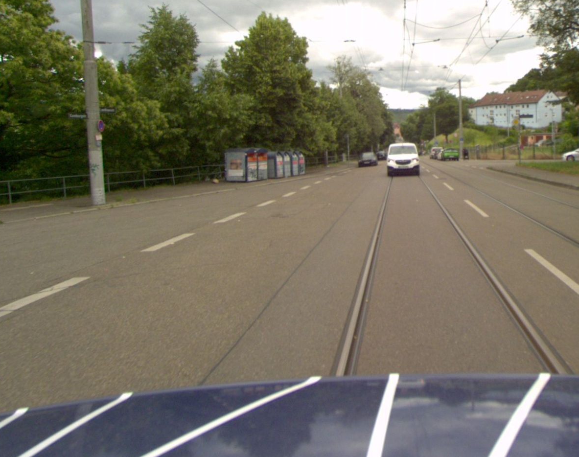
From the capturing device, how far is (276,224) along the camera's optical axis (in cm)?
1089

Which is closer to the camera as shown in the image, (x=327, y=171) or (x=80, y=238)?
(x=80, y=238)

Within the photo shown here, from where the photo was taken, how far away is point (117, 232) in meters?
11.8

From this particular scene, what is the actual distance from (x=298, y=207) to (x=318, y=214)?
206 centimetres

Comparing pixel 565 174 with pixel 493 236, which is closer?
pixel 493 236

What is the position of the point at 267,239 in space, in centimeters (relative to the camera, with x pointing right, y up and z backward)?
(-31, -17, -920)

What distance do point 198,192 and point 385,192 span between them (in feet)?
33.1

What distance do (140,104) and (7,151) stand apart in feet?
17.5

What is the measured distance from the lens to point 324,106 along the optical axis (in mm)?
40109

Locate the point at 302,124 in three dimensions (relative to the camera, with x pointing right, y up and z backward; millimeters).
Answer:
(1158, 8146, -34800)

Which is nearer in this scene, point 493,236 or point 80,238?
point 493,236

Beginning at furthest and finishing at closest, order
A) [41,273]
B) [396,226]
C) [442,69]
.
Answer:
1. [442,69]
2. [396,226]
3. [41,273]

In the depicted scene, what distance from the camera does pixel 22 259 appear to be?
31.0ft

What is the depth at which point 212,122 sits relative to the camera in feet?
90.5

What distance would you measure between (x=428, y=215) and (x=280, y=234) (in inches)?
145

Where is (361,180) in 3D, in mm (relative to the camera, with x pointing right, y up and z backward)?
(3835, 2423, -22896)

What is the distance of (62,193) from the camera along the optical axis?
21.8 m

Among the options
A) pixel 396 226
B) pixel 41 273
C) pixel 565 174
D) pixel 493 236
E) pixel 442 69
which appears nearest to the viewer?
pixel 493 236

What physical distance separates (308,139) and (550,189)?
2453 centimetres

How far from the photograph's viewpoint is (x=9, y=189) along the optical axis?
18.8 meters

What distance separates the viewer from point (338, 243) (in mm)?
8044

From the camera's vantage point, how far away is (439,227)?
8.89 m

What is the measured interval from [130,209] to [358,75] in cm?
5441
